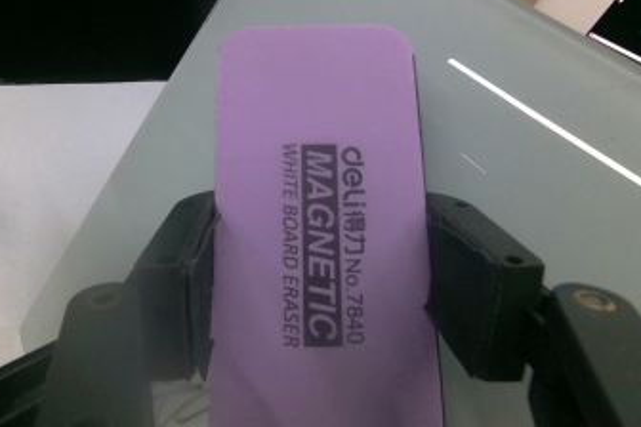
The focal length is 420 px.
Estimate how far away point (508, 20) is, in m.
0.131
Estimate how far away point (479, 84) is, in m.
0.134
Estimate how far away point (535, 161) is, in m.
0.125
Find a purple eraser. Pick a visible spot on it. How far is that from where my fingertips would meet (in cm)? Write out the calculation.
Where the fingertips would meet: pixel (314, 222), depth ≈ 11.2 cm
Purple eraser: pixel (325, 336), depth ≈ 8.6 cm
Forward = object depth - fingertip depth = 8.6 - 11.2 = -2.6 cm
Right of the fingertips ≈ 0.0 cm
Down from the fingertips ≈ 2.2 cm
Total distance = √(forward² + right² + down²) = √((-2.6)² + 0.0² + 2.2²) = 3.4 cm
